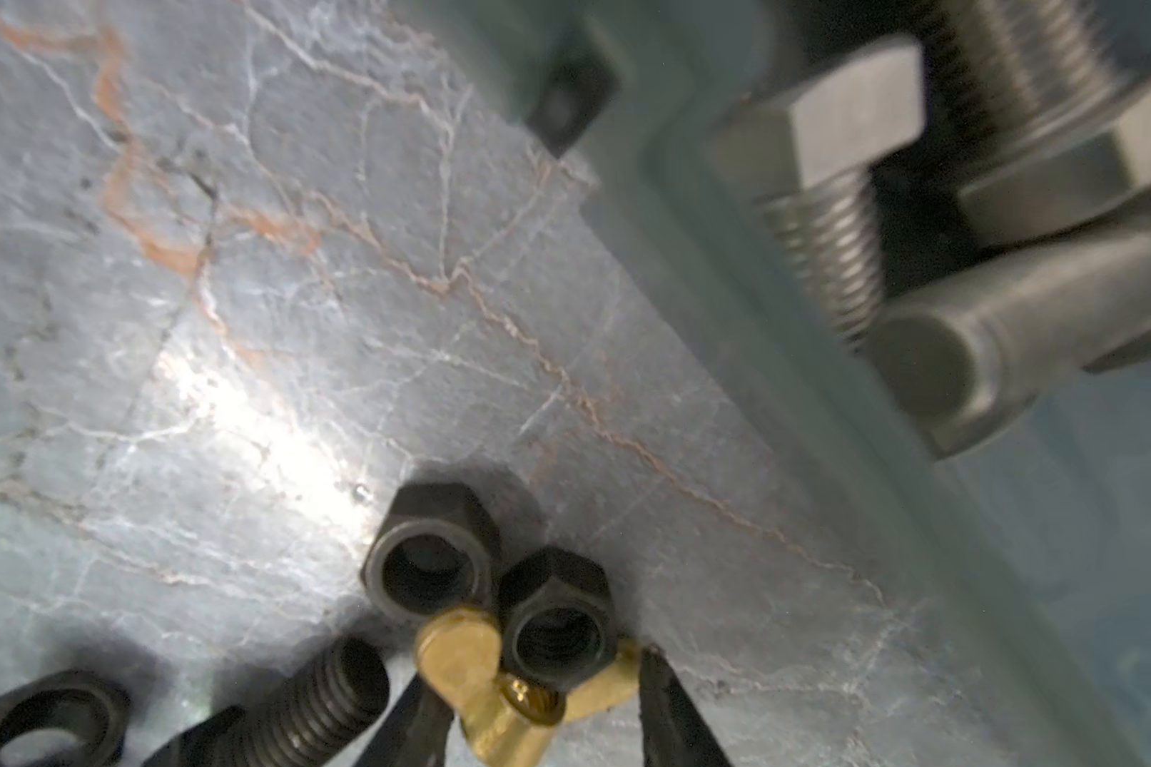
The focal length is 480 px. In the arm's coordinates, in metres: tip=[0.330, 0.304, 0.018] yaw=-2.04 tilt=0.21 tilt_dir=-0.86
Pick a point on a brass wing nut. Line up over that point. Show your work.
Brass wing nut: at (516, 703)
Going straight down, the gripper lands at: (557, 695)
Offset right in the picture ~ -0.008 m
Offset up in the picture ~ 0.005 m
Picture right, in the arm's axes = (cos(yaw), sin(yaw)) = (cos(-2.04), sin(-2.04)) = (-0.452, -0.892)
Picture up, in the arm's axes = (-sin(yaw), cos(yaw)) = (0.892, -0.452)
Move = offset right * picture right + offset up * picture up = -0.008 * (-0.452, -0.892) + 0.005 * (0.892, -0.452) = (0.008, 0.005) m
Target = tip + move = (0.330, 0.304) + (0.008, 0.005) = (0.338, 0.309) m
Distance to move = sqrt(0.008**2 + 0.005**2) = 0.009 m
Already lined up (within 0.02 m)? 0.009 < 0.02, so yes
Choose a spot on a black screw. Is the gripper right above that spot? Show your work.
Black screw: at (276, 734)
Going straight down, the gripper lands at: (557, 695)
Offset right in the picture ~ -0.050 m
Offset up in the picture ~ 0.003 m
Picture right, in the arm's axes = (cos(yaw), sin(yaw)) = (cos(-2.04), sin(-2.04)) = (-0.452, -0.892)
Picture up, in the arm's axes = (-sin(yaw), cos(yaw)) = (0.892, -0.452)
Move = offset right * picture right + offset up * picture up = -0.050 * (-0.452, -0.892) + 0.003 * (0.892, -0.452) = (0.025, 0.043) m
Target = tip + move = (0.330, 0.304) + (0.025, 0.043) = (0.355, 0.347) m
Distance to move = sqrt(0.025**2 + 0.043**2) = 0.050 m
Lined up (within 0.02 m)? 0.050 >= 0.02, so no
